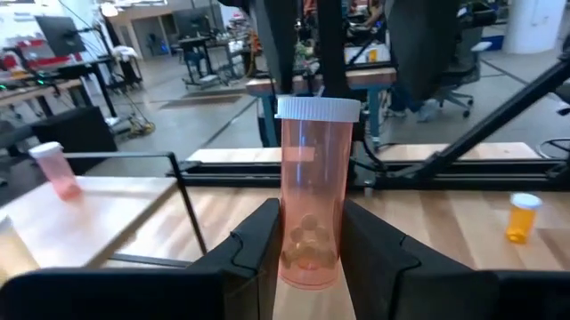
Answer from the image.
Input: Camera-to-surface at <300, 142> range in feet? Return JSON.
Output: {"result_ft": 0.3}
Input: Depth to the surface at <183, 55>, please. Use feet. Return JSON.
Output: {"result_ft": 17.0}
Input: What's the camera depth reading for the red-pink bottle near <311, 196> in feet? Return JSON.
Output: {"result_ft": 0.3}
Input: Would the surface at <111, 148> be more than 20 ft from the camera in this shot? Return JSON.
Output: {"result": false}
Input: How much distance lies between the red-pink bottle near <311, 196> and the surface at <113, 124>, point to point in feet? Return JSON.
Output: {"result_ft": 13.8}
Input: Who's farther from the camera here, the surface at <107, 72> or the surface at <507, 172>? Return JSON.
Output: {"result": "surface at <107, 72>"}
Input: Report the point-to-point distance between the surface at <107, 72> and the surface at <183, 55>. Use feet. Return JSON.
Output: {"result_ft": 4.5}
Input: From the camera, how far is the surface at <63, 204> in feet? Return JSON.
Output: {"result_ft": 1.0}
